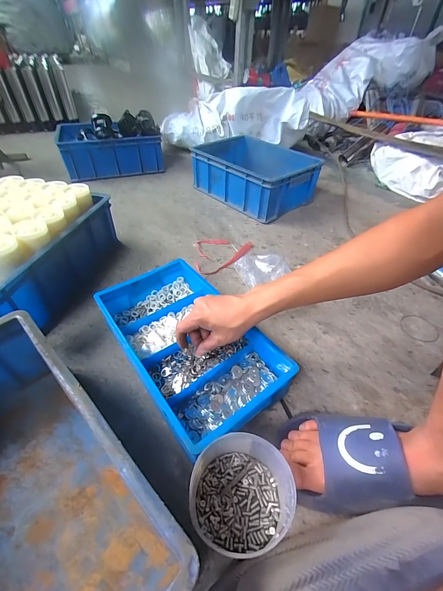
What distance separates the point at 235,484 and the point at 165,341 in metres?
0.251

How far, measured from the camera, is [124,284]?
0.538 metres

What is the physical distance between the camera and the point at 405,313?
2.009 ft

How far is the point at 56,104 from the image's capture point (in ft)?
5.366

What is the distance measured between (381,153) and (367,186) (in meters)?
0.148

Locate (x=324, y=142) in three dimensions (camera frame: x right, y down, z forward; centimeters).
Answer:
(55.6, -82.3, 145.9)

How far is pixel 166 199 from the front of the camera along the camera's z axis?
1.026 m

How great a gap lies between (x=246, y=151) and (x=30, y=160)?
1066mm

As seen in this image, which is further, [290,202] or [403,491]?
[290,202]

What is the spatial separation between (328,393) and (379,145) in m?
1.195

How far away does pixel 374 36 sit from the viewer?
1.495m

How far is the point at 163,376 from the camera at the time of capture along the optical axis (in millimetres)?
452

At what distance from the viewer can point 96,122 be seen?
3.468 feet

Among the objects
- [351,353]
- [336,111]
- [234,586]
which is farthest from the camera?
[336,111]

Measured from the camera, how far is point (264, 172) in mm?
1044

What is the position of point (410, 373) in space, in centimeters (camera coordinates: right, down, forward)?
(35.1, 14.5, 50.3)

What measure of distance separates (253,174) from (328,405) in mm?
674

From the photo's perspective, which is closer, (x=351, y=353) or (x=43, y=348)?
(x=43, y=348)

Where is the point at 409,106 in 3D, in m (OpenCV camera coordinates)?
(0.952, -0.954, 1.369)

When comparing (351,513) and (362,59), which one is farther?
(362,59)

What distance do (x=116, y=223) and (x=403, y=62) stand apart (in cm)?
171.8

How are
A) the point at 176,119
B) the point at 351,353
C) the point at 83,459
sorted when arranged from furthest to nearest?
1. the point at 176,119
2. the point at 351,353
3. the point at 83,459

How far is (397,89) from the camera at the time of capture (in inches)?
59.14
